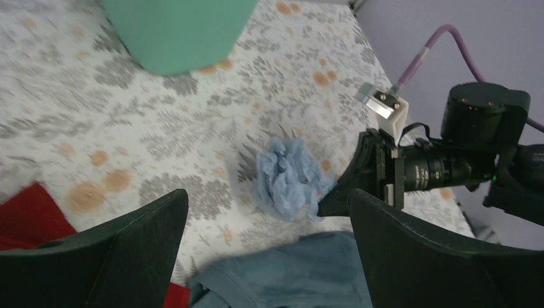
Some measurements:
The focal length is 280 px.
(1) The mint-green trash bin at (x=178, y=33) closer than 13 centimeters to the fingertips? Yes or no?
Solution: no
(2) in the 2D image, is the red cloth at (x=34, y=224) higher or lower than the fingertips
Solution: lower
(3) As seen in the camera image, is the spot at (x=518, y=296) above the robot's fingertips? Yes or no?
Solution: no
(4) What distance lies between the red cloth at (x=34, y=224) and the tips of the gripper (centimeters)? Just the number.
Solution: 29.3
